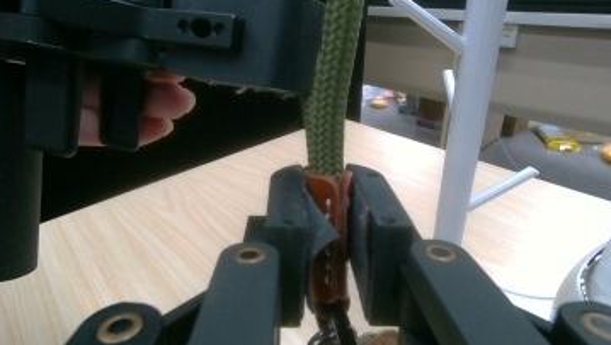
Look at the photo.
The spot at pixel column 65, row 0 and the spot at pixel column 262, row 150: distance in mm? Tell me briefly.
About 455 mm.
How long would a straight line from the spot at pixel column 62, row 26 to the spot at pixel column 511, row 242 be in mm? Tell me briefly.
About 373 mm.
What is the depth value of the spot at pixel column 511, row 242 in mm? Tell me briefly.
347 mm from the camera.
